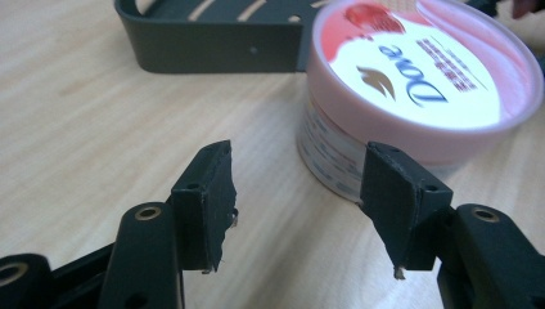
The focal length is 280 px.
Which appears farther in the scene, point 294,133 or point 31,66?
point 31,66

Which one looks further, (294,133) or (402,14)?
(294,133)

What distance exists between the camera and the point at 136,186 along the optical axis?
0.154 meters

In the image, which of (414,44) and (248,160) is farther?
(248,160)

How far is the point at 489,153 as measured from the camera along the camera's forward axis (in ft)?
0.583

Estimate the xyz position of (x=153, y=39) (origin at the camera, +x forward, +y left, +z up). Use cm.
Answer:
(17.9, 7.7, 7.4)

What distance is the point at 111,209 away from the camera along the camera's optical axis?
14.7 cm

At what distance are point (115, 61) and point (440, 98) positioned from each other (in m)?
0.215

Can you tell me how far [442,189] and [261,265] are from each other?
92mm

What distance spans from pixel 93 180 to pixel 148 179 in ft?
0.100

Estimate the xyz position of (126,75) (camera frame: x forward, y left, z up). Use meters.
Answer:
(0.201, 0.106, 0.057)

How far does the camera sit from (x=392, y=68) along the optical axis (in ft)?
0.372

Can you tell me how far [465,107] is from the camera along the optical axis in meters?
0.105

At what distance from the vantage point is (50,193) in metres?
0.149

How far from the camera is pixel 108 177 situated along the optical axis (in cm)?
15.7

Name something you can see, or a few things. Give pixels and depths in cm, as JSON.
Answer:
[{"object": "pink jar", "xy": [417, 83], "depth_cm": 11.0}]

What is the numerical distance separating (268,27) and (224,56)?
3.7 cm

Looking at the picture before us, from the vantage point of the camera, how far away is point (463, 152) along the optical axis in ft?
0.351
